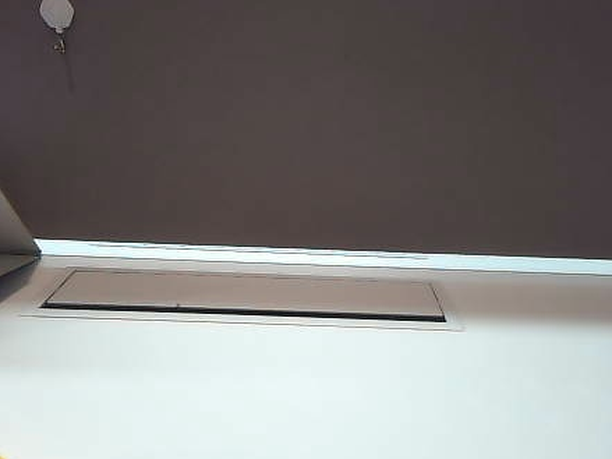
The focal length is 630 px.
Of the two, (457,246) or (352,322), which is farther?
(457,246)

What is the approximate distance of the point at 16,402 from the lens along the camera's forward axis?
0.431 metres

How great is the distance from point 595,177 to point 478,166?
0.124m

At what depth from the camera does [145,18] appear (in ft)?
2.015

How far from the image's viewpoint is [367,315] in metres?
0.582

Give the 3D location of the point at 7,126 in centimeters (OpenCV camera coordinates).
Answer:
(-29.7, -10.2, 64.9)

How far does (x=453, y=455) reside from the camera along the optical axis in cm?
39.1

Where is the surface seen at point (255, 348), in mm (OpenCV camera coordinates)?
(-41, 97, 516)

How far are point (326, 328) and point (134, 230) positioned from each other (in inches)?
10.11

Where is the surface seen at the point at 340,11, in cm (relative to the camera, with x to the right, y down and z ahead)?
(3.3, -20.4, 61.1)

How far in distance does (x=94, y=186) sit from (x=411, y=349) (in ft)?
1.218

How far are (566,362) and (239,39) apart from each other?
0.414m

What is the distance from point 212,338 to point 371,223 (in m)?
0.234

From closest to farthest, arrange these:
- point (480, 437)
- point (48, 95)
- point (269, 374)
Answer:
point (480, 437) < point (269, 374) < point (48, 95)

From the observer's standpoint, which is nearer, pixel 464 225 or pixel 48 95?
pixel 48 95

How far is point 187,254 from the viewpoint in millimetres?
700

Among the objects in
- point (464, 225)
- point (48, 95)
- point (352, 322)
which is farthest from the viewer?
point (464, 225)

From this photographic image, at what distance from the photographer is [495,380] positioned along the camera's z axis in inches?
18.85

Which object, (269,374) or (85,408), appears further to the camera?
(269,374)

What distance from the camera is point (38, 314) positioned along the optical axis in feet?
1.845

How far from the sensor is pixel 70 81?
634 millimetres

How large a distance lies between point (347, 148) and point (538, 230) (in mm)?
227

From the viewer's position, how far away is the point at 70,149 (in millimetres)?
657
